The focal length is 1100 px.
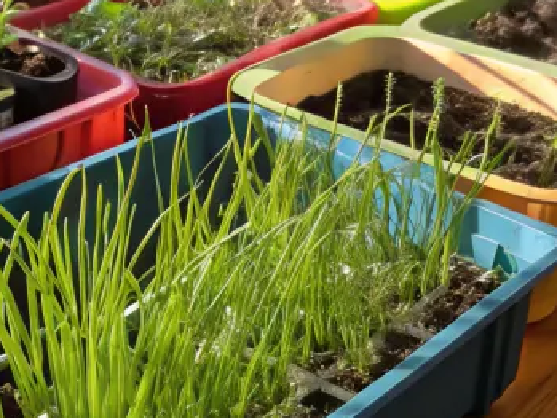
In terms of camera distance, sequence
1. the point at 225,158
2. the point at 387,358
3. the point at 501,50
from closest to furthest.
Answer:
the point at 387,358 → the point at 225,158 → the point at 501,50

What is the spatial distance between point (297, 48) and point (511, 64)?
0.68 feet

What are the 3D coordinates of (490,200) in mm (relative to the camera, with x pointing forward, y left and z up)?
(858, -163, 7)

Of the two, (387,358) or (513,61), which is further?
(513,61)

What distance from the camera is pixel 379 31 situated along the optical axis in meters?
1.13

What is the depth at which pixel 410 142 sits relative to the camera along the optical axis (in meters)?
0.91

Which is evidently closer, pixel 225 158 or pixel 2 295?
pixel 2 295

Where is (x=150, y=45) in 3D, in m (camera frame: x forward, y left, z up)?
(1.11, 0.13, 0.17)

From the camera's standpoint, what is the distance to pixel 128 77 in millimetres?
977

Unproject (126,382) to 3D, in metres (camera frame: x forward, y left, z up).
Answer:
(0.62, 0.08, -0.10)

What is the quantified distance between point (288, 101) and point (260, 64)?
0.15ft

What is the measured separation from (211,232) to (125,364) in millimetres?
173

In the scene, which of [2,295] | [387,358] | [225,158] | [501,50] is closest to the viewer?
[2,295]

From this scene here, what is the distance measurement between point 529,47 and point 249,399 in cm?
68

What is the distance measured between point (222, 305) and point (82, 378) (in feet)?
0.38

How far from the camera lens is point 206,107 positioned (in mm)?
1045

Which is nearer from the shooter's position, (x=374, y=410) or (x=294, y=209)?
(x=374, y=410)

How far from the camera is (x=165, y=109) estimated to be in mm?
1028

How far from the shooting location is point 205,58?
1.10 meters

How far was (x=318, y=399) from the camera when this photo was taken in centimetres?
69

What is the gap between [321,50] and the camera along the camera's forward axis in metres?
1.07

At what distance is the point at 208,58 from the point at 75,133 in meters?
0.22

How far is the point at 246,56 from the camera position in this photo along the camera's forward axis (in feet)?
3.50
